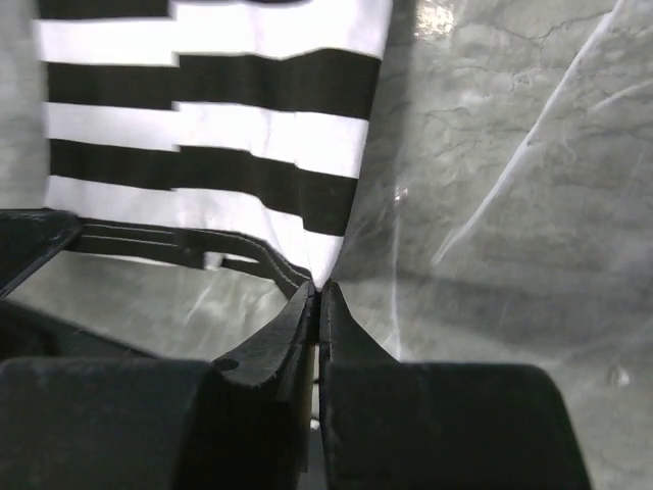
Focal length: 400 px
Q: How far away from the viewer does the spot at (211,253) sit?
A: From where the picture was taken, the spot at (211,253) is about 0.194 m away.
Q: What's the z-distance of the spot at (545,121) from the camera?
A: The spot at (545,121) is at a depth of 0.136 m.
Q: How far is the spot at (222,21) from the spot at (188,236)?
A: In the real scene, the spot at (222,21) and the spot at (188,236) are separated by 0.097 m, point to point.
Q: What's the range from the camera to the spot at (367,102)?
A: The range from the camera to the spot at (367,102) is 0.139 m.
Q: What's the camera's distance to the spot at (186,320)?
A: In this image, the depth of the spot at (186,320) is roughly 0.237 m.
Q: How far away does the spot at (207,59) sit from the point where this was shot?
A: The estimated depth of the spot at (207,59) from the camera is 0.169 m.
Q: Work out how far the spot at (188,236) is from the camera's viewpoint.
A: Measured from the camera, the spot at (188,236) is 0.196 m away.
